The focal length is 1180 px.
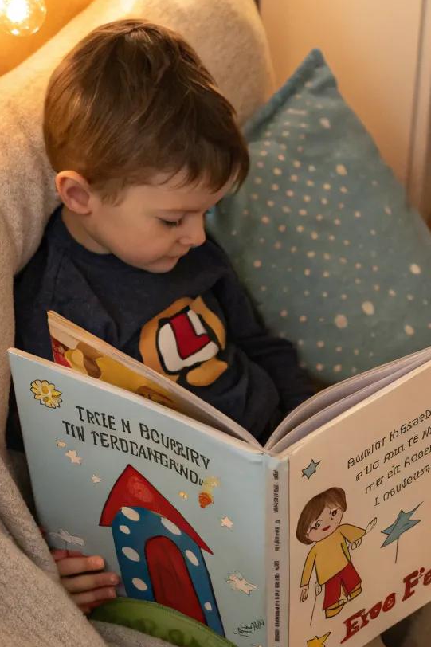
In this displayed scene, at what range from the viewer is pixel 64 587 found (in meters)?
1.19

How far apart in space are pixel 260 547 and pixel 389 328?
0.48 meters

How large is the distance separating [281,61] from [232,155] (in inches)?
24.7

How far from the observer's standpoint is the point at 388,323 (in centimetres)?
145

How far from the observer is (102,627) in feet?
4.06

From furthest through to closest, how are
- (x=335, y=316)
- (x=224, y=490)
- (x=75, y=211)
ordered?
(x=335, y=316)
(x=75, y=211)
(x=224, y=490)

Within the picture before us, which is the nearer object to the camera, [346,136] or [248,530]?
[248,530]

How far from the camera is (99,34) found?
4.03 feet

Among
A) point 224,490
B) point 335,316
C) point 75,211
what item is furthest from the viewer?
point 335,316

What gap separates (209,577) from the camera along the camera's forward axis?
113 centimetres

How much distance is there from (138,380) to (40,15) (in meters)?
0.43

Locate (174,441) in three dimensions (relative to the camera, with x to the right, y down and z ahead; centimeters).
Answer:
(-4, 10, 104)

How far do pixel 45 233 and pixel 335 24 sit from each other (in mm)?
640

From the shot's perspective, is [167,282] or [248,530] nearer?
[248,530]

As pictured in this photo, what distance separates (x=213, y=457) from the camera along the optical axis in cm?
102

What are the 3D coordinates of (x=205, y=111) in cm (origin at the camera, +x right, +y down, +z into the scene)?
(-1, -22, 119)

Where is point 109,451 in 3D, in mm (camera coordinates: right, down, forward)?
(-98, 118, 1107)

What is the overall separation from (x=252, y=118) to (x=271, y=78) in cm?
8

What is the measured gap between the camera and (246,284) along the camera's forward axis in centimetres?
145

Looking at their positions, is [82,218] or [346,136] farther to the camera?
[346,136]

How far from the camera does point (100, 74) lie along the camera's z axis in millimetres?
1185

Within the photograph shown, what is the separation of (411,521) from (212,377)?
0.95ft

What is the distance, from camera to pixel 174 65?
3.96 feet
